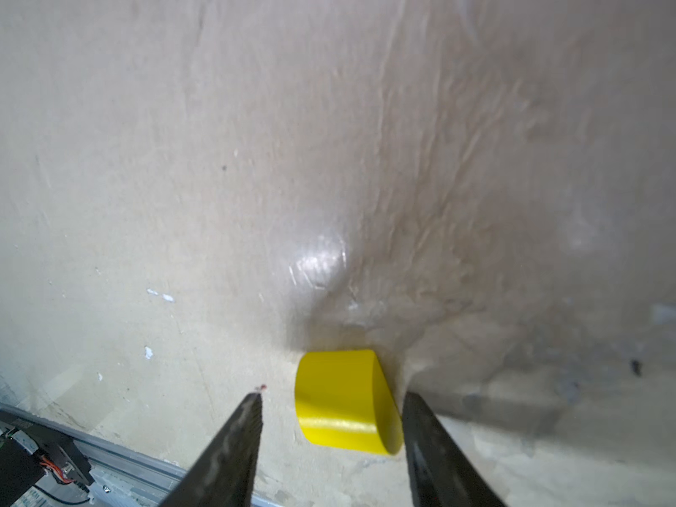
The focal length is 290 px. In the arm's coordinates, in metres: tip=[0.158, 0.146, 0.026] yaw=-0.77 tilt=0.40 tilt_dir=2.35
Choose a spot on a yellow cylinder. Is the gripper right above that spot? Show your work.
Yellow cylinder: at (340, 404)
Spot straight below the gripper: (329, 413)
Error right in the picture ≈ 0.004 m
Error up in the picture ≈ 0.008 m
Picture right, in the arm's axes = (cos(yaw), sin(yaw)) = (cos(-0.77), sin(-0.77)) = (0.718, -0.696)
Picture up, in the arm's axes = (-sin(yaw), cos(yaw)) = (0.696, 0.718)
Move = error right × picture right + error up × picture up = 0.004 × (0.718, -0.696) + 0.008 × (0.696, 0.718) = (0.008, 0.003) m
New position = tip + move = (0.158, 0.146) + (0.008, 0.003) = (0.166, 0.149) m
Length of the move = √(0.008² + 0.003²) = 0.009 m
Lined up (within 0.02 m)? 0.009 < 0.02, so yes
